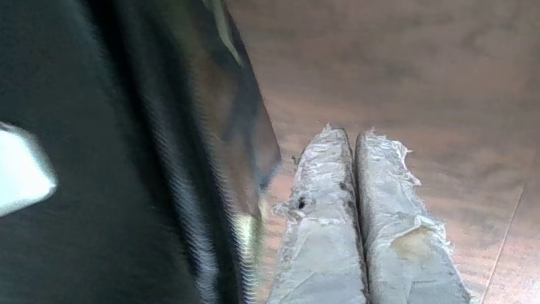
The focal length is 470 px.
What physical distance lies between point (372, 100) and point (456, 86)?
0.057m

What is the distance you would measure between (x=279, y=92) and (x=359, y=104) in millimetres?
54

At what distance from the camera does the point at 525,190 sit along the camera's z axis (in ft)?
1.057

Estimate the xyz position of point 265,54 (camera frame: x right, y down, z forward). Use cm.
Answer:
(-0.2, -6.2, 30.6)

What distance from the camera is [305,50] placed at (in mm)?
304

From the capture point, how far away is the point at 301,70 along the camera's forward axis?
0.307 metres

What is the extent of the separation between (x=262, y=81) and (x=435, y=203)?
0.149 meters

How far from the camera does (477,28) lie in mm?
297

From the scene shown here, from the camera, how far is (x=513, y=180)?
0.321 metres

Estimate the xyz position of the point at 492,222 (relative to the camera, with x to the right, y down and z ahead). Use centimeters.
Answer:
(16.3, 5.2, 32.9)

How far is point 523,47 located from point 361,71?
10.9 centimetres

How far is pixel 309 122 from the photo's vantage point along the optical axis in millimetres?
316

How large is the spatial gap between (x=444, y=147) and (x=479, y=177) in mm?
35

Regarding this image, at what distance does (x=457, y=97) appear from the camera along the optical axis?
30.8 centimetres

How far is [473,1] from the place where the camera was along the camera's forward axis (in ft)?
0.961

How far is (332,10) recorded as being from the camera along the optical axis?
29.8 centimetres

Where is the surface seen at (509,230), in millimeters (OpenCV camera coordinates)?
(177, 58, 330)
